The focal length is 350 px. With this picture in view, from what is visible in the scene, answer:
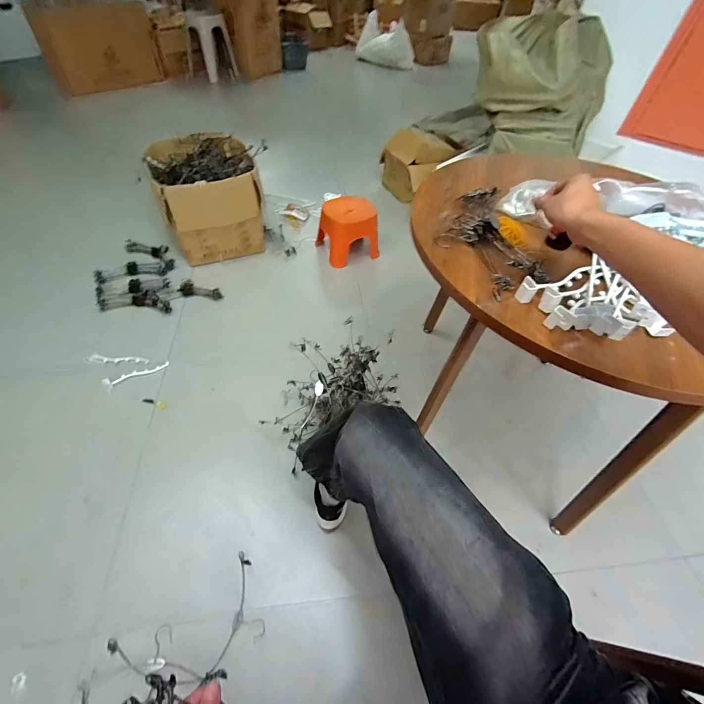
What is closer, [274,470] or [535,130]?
[274,470]

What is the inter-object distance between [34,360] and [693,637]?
201.3cm

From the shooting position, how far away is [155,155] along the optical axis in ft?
5.255

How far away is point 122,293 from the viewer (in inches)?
56.15

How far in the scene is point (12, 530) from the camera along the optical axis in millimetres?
883

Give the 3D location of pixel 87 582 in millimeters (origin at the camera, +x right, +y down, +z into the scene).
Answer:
(-715, 624, 956)

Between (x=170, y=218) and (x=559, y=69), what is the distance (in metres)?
1.668

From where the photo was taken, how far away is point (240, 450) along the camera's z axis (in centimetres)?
110.0

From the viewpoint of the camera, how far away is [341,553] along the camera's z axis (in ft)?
3.012

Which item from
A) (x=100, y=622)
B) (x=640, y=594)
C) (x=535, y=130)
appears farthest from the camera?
(x=535, y=130)

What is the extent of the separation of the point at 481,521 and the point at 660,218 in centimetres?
61.5

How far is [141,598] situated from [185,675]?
0.646 ft

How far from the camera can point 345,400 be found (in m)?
1.020

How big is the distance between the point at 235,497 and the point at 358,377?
19.32 inches

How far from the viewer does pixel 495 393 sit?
1.226 meters

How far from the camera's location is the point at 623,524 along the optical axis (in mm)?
960

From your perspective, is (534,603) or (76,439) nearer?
(534,603)

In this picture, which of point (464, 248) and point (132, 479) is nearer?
point (464, 248)

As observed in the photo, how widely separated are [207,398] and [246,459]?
0.270 metres

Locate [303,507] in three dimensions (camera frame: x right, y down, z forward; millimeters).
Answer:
(-135, 435, 985)

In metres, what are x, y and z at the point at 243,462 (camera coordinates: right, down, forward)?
(-0.331, 0.336, 1.075)

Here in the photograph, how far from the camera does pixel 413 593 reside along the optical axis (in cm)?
49.1

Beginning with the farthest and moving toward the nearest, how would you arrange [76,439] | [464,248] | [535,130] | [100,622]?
[535,130] > [76,439] > [100,622] > [464,248]
